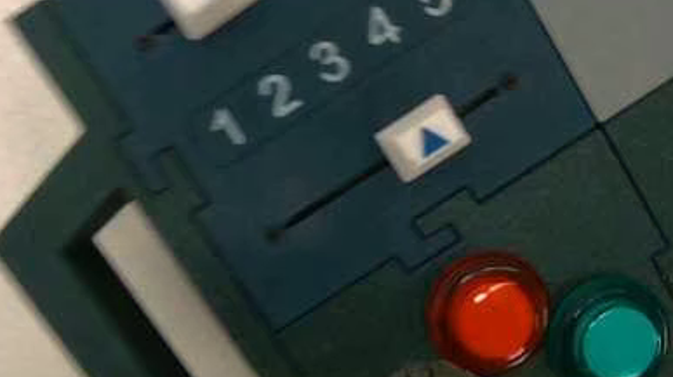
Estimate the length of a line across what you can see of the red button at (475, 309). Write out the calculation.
Real span ≈ 3.1 cm
Edges: (429, 299), (547, 326)
Apparent span = √((547 - 429)² + (326 - 299)²) = 121 px
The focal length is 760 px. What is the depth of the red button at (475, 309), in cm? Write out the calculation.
Distance from the camera = focal length × real span / apparent span = 760 × 3.1 / 121 = 19.5 cm
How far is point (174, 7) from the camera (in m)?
0.170
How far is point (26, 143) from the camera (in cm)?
26.7
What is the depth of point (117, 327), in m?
0.193
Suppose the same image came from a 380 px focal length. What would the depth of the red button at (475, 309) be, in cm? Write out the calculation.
Distance from the camera = focal length × real span / apparent span = 380 × 3.1 / 121 = 9.7 cm
